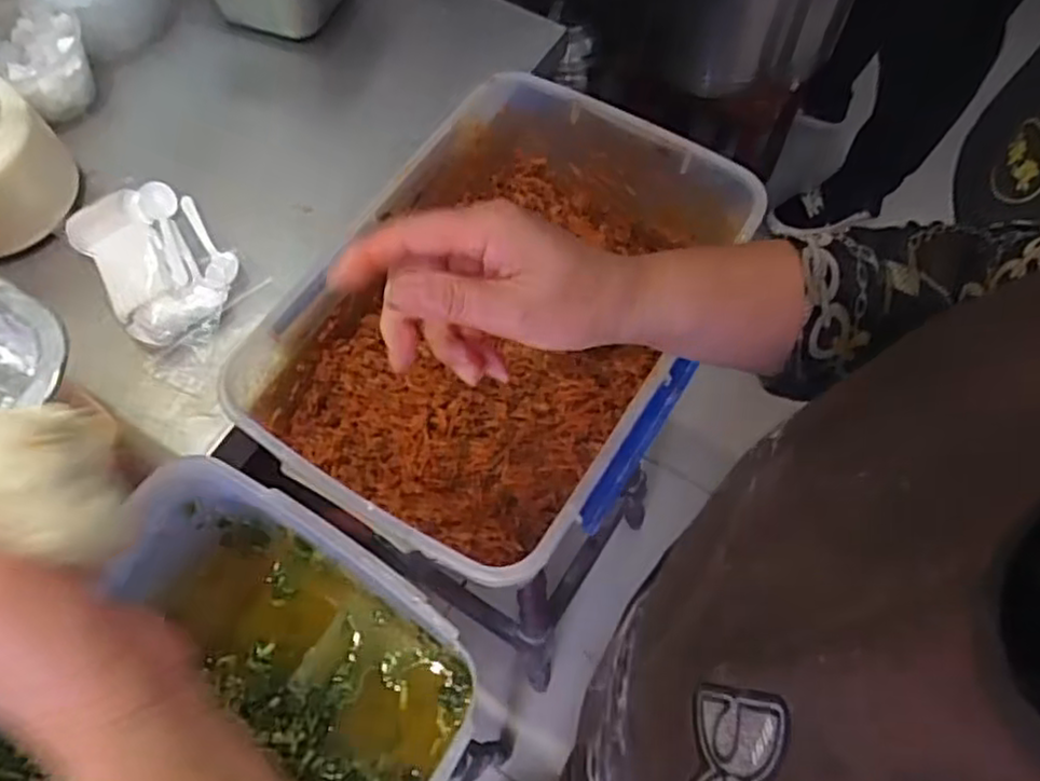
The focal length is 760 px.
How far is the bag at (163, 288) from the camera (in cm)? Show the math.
Edge pixels: (90, 203), (208, 359)
True size ~ 17.4 cm
Apparent size = sqrt((208 - 90)**2 + (359 - 203)**2) = 196 px
Distance = focal length * true size / apparent size = 760 * 17.4 / 196 = 67.5 cm
